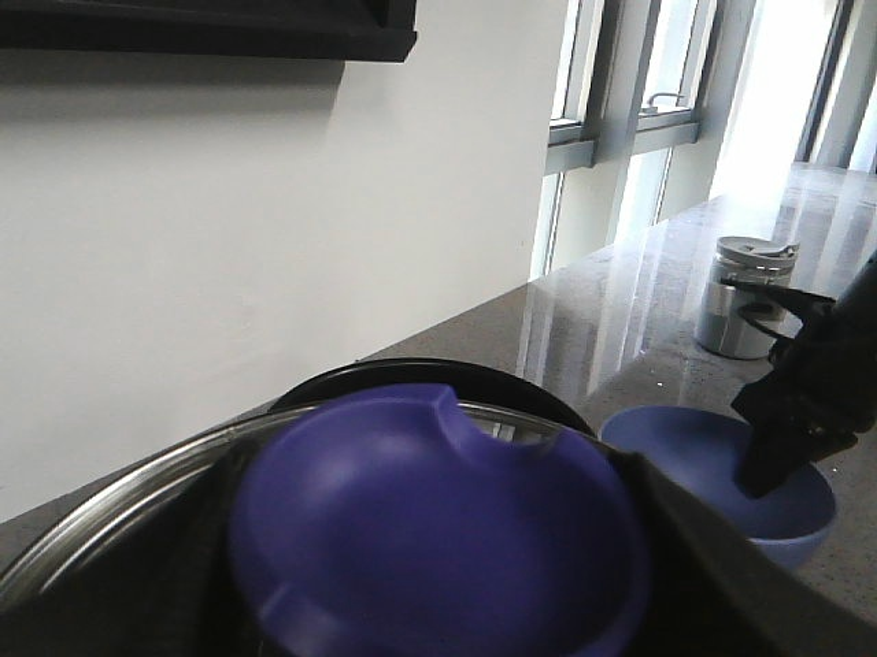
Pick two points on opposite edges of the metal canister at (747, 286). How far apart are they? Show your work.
Actual size ~ 14.2 cm
Edges: (731, 356), (759, 240)
Apparent size = sqrt((759 - 731)**2 + (356 - 240)**2) = 119 px
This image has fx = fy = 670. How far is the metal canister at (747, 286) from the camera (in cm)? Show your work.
Depth = focal length * actual size / apparent size = 670 * 14.2 / 119 = 79.9 cm
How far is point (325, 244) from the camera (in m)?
0.598
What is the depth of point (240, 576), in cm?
7.9
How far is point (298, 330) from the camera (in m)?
0.603
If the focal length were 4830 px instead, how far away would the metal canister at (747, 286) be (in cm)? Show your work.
Depth = focal length * actual size / apparent size = 4830 * 14.2 / 119 = 576.4 cm
